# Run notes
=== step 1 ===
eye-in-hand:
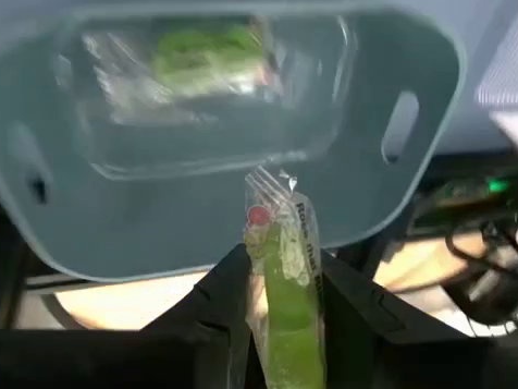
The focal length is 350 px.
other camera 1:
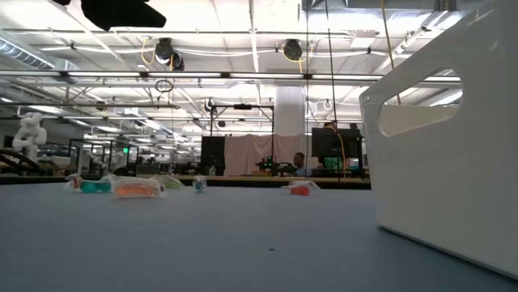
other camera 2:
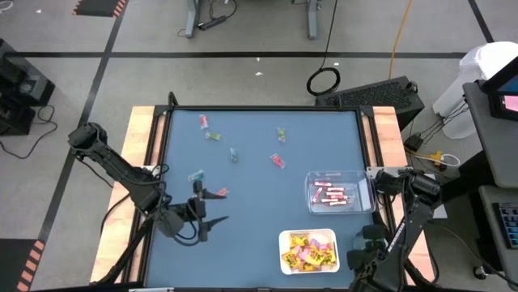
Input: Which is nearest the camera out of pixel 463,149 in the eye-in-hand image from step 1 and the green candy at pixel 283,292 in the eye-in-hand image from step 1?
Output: Looks like the green candy at pixel 283,292 in the eye-in-hand image from step 1.
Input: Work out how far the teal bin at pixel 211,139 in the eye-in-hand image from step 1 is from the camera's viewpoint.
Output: Close to 17.8 cm.
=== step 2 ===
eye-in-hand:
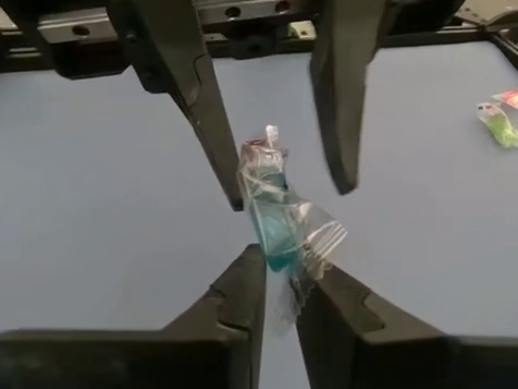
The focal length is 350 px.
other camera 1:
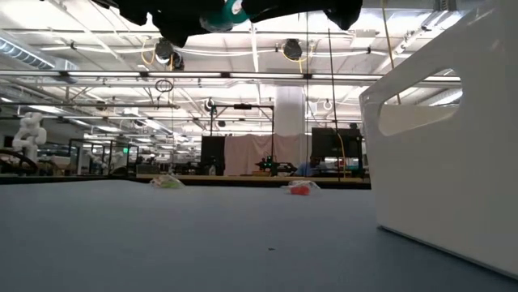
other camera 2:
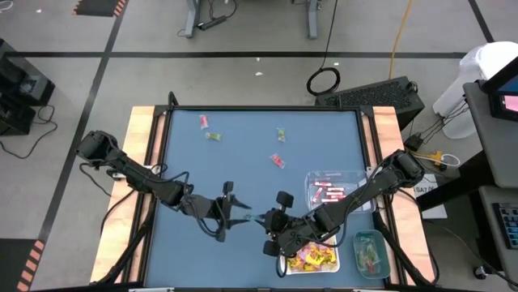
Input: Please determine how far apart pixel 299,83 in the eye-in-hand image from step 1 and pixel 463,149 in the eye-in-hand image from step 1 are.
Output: 13.8 cm
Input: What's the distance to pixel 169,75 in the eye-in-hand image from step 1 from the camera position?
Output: That's 14.8 cm.
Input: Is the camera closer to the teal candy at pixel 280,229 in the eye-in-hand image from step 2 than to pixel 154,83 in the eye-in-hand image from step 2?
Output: yes
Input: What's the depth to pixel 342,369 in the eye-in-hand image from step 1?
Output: It's 7.5 cm away.
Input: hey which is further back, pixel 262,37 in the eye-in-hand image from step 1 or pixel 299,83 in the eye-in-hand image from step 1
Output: Farther: pixel 299,83 in the eye-in-hand image from step 1
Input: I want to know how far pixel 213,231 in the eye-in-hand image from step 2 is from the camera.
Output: Depth: 30.9 cm.
